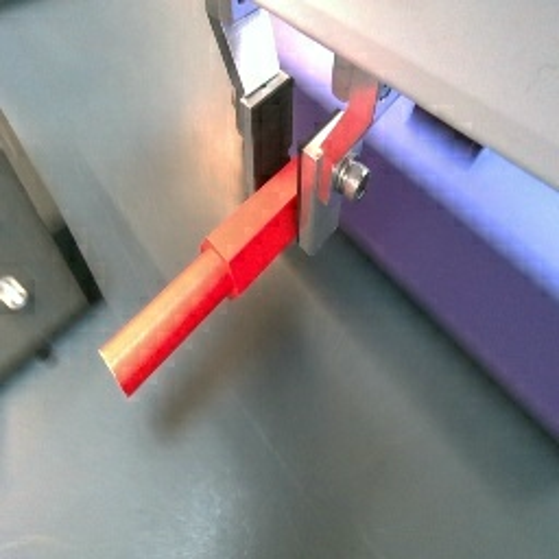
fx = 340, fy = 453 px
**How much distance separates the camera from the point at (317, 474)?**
14.2 centimeters.

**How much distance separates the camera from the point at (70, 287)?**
16.8 centimeters.

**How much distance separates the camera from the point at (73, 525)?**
13.0 centimeters.

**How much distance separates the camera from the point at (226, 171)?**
21.7 centimeters.

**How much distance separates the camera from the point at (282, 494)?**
13.8 centimeters.

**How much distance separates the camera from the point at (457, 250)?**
14.5 centimeters.

